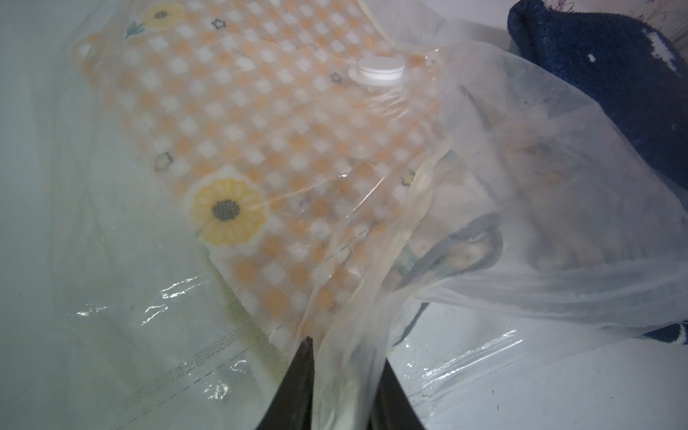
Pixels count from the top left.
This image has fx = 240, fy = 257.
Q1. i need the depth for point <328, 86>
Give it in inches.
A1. 8.2

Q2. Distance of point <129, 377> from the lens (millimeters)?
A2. 171

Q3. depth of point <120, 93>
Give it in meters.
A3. 0.196

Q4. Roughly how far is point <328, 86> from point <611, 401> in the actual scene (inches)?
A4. 15.6

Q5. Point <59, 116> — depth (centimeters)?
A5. 20.4

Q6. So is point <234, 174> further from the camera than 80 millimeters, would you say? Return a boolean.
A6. True

